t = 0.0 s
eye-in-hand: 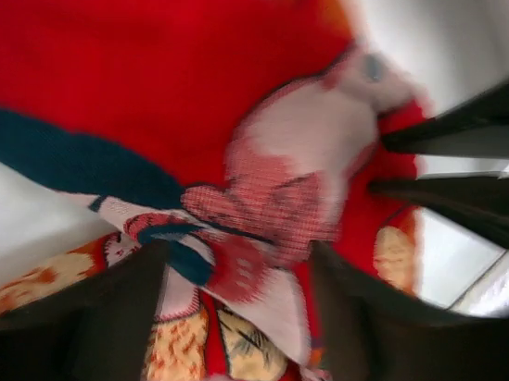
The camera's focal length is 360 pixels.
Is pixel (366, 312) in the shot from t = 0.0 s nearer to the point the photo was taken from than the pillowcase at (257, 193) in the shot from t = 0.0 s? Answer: Yes.
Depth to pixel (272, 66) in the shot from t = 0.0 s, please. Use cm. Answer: Its depth is about 16.4 cm.
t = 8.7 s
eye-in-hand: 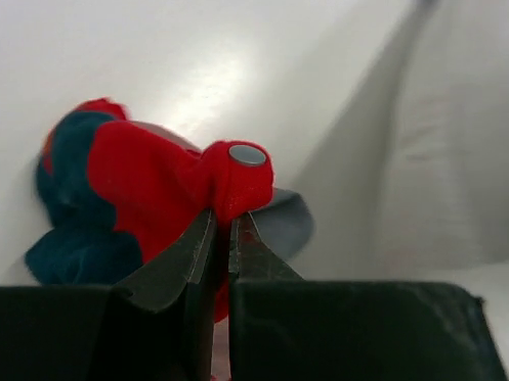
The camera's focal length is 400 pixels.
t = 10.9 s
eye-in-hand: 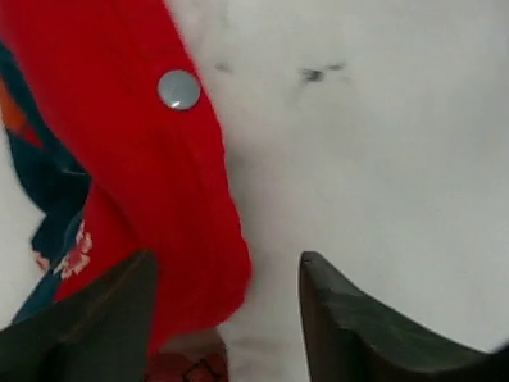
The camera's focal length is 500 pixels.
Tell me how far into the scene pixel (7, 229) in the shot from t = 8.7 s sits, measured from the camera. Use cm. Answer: Its depth is about 30.4 cm.
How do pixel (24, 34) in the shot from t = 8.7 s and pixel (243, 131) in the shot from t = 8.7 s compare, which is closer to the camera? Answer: Closer: pixel (24, 34) in the shot from t = 8.7 s
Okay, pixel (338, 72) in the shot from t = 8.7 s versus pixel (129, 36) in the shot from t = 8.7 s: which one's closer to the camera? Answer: Pixel (129, 36) in the shot from t = 8.7 s is in front.
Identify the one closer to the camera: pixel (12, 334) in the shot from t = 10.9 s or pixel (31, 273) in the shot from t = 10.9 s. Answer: The closer one is pixel (12, 334) in the shot from t = 10.9 s.
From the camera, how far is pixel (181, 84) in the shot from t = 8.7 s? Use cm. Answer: I'd say 36.6 cm.
